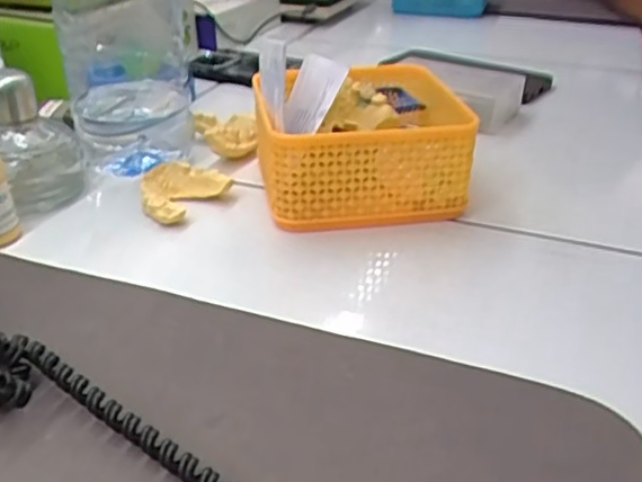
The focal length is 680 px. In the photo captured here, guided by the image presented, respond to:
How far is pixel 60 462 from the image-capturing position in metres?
0.263

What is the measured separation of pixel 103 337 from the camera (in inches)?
12.87

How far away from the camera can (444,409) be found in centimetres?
28.7

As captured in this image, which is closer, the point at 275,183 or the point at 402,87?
the point at 275,183

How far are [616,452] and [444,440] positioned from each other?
6.7cm

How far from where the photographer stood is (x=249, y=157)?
516 mm

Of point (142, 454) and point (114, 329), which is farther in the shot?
point (114, 329)

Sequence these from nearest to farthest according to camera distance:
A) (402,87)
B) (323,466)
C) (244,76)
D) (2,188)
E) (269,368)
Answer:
(323,466), (269,368), (2,188), (402,87), (244,76)

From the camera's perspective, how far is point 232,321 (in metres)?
0.339

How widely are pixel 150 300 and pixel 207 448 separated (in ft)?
0.371

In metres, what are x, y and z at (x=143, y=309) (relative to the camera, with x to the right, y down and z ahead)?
(-0.091, 0.035, 0.349)

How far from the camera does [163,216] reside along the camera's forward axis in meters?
0.422

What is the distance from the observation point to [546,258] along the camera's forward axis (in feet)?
1.301

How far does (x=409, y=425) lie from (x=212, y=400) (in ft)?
0.275

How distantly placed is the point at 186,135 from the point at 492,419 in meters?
0.332

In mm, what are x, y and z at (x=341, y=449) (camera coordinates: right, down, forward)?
(8, 82, 267)

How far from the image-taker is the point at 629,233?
3.950 feet

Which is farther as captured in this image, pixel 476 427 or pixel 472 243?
pixel 472 243

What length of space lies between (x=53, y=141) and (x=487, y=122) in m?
0.329

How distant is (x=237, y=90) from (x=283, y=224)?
29.2cm

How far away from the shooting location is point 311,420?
0.280m

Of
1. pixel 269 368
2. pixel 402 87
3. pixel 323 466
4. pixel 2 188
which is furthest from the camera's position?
pixel 402 87

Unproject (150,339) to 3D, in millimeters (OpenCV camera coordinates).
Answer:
(-81, 47, 323)
